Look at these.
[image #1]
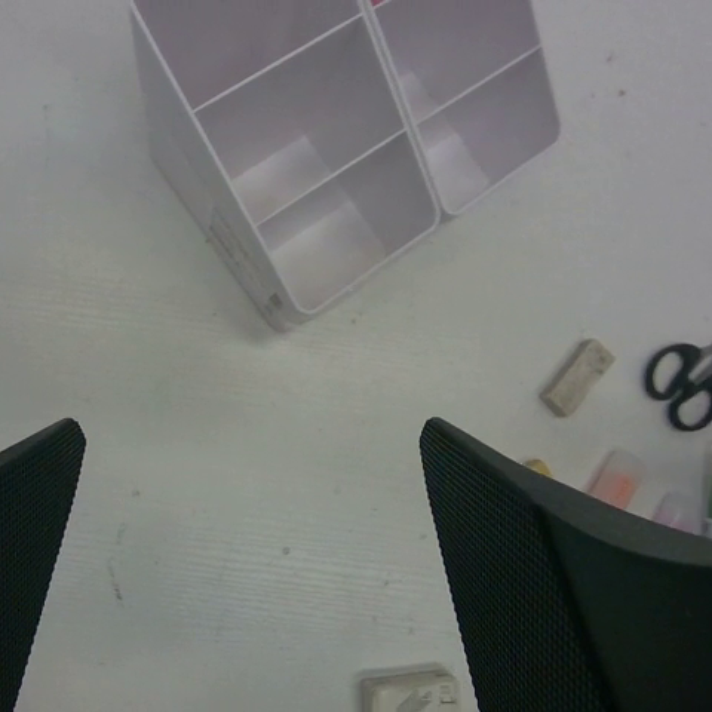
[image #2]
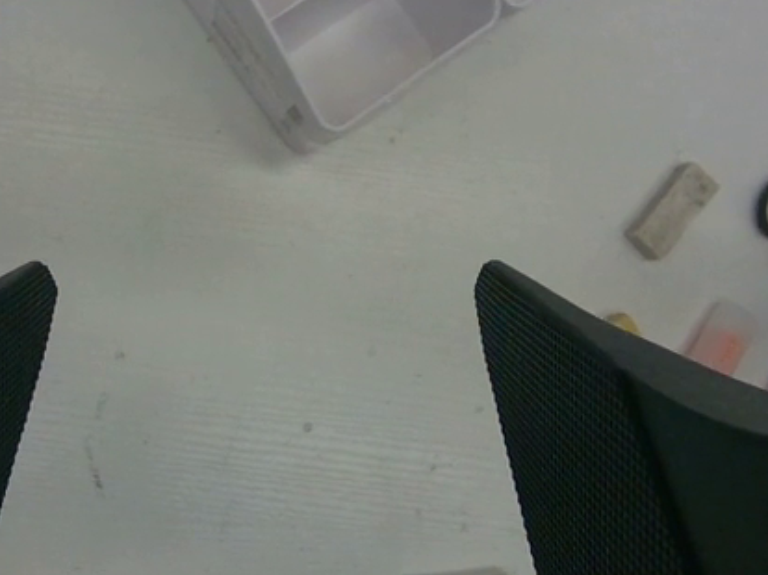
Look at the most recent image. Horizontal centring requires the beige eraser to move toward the left.
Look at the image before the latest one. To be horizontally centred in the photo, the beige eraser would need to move left.
